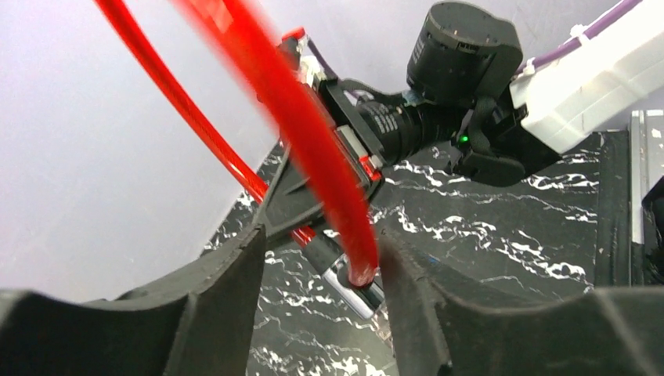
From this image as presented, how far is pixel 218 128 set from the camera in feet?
2.56

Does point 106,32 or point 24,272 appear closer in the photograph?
point 24,272

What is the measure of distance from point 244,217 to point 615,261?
670mm

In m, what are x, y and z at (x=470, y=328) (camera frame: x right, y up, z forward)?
(0.024, -0.023, 0.056)

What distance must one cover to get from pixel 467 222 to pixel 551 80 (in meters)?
0.35

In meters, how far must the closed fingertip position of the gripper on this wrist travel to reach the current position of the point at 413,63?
0.17

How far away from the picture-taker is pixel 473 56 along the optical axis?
0.754 ft

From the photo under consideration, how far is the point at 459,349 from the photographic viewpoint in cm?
6.1

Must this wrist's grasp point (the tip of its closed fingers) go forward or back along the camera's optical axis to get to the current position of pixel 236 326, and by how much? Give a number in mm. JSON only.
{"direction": "back", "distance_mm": 46}

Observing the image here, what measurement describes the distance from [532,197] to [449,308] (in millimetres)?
575

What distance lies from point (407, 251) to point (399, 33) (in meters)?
0.62

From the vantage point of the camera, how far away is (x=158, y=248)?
0.69 meters

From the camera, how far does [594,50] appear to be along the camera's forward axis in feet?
0.74

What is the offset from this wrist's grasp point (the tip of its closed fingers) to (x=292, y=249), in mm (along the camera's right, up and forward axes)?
(-64, -97, 521)

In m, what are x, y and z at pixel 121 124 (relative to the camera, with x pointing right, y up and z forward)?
(-0.371, 0.122, 0.610)

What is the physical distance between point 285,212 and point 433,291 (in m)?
0.15

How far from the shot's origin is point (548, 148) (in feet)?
0.88

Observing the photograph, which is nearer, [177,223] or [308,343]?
[308,343]

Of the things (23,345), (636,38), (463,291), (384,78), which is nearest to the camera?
(23,345)

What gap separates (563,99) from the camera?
238mm

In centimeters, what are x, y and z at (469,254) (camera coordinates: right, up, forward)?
(22.4, -9.9, 52.7)

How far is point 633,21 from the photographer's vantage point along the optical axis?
208 millimetres

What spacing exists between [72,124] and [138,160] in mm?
122

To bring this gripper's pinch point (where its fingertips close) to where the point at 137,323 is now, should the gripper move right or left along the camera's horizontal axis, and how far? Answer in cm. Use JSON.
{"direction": "left", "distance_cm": 2.5}

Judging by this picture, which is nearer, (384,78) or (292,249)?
(292,249)

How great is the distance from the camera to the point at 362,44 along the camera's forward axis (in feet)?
2.23

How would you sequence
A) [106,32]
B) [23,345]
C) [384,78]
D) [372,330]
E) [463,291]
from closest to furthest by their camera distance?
1. [23,345]
2. [463,291]
3. [372,330]
4. [106,32]
5. [384,78]
